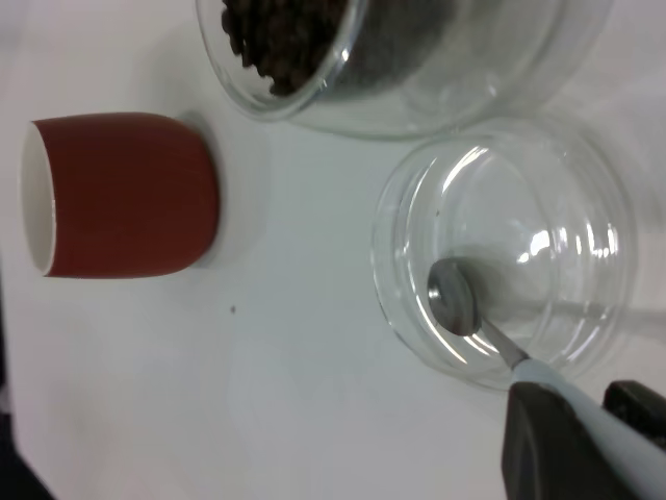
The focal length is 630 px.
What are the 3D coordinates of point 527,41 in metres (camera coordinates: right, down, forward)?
(0.059, -0.063, 0.189)

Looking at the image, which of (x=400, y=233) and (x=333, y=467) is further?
(x=333, y=467)

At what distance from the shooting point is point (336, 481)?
296mm

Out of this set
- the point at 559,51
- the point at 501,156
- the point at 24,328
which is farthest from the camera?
the point at 24,328

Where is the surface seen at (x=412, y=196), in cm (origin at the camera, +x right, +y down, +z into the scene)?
(3.2, -2.2, 23.5)

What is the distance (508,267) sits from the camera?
0.202m

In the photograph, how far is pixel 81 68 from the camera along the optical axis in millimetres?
518

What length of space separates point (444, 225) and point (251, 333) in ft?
0.513

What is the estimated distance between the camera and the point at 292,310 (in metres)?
0.309

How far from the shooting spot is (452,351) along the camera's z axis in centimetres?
22.3

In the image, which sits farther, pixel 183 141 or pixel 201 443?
pixel 201 443

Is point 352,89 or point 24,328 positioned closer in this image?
point 352,89

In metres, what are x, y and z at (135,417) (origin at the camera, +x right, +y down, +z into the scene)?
(-0.152, 0.128, 0.504)

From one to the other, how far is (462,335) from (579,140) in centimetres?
7.2

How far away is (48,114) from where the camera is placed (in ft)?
2.010

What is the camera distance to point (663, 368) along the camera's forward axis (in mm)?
170

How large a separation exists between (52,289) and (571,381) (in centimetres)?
59.3

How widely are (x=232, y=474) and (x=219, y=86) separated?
0.224 meters

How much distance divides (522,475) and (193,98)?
306mm

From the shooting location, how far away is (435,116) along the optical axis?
8.73 inches

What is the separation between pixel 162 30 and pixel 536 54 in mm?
269

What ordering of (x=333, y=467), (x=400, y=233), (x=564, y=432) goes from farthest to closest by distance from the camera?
(x=333, y=467) > (x=400, y=233) > (x=564, y=432)

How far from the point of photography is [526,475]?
0.360ft
